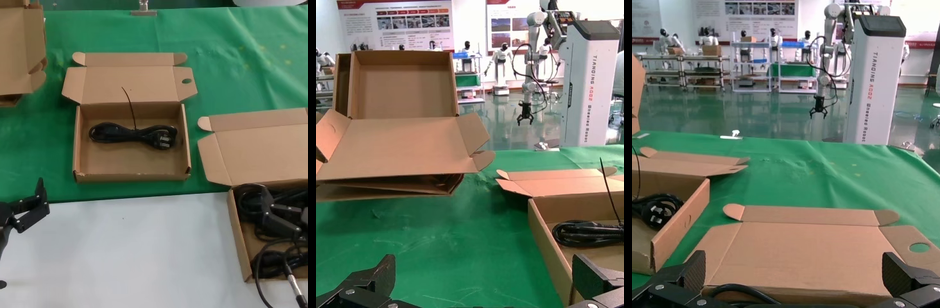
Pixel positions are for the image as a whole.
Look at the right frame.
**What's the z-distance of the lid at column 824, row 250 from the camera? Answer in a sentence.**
It's 13.7 inches away.

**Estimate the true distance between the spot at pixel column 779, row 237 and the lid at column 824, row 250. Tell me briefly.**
~2.9 inches

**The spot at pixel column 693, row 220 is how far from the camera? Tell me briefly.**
17.1 inches from the camera.

